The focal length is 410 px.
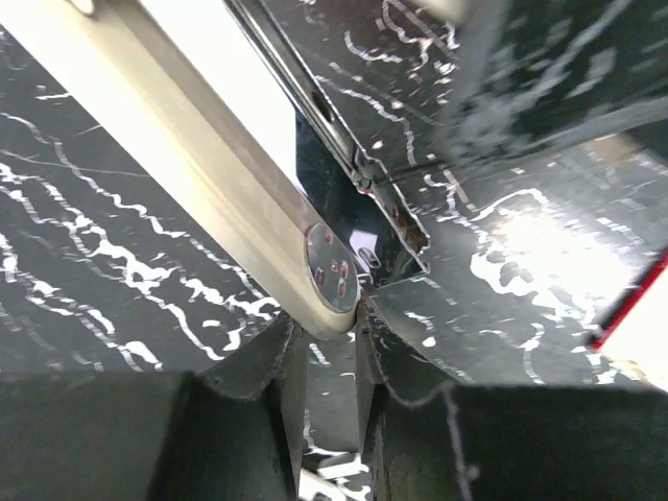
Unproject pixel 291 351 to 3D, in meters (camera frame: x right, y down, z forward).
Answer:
(-0.010, 0.022, 0.094)

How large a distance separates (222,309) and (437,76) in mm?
206

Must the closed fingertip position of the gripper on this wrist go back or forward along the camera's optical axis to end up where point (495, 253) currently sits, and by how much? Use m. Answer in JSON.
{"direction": "forward", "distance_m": 0.090}

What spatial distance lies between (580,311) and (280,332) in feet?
0.65

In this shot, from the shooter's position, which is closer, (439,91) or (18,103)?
(439,91)

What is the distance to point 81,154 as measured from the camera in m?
0.31

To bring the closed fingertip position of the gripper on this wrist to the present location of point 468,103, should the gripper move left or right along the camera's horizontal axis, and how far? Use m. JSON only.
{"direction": "right", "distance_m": 0.023}

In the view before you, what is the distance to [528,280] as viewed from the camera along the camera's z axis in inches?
9.27

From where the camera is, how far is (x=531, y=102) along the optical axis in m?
0.06

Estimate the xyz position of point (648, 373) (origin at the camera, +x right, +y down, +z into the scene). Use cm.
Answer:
(16.6, 6.3, 21.3)

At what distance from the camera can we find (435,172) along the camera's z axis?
0.809 ft

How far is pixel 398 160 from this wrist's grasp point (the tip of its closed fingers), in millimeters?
135

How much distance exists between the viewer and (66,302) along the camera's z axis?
0.32 m

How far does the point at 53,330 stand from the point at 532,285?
0.35m

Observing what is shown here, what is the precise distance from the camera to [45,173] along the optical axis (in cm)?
31.9

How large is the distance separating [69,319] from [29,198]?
0.10m

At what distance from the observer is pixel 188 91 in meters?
0.09

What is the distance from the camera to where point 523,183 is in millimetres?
234

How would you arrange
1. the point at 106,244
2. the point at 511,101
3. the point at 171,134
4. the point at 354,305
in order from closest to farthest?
1. the point at 511,101
2. the point at 171,134
3. the point at 354,305
4. the point at 106,244

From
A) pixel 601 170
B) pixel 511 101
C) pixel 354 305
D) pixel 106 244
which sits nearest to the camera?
pixel 511 101

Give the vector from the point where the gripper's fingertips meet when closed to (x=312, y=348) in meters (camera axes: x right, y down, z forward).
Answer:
(-0.013, 0.043, 0.120)

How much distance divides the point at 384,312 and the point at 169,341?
159 millimetres

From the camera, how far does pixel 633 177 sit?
22.1cm

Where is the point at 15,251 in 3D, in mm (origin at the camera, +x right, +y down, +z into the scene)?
(-262, -3, 329)

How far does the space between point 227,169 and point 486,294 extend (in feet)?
0.63

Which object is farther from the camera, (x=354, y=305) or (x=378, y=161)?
(x=378, y=161)

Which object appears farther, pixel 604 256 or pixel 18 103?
pixel 18 103
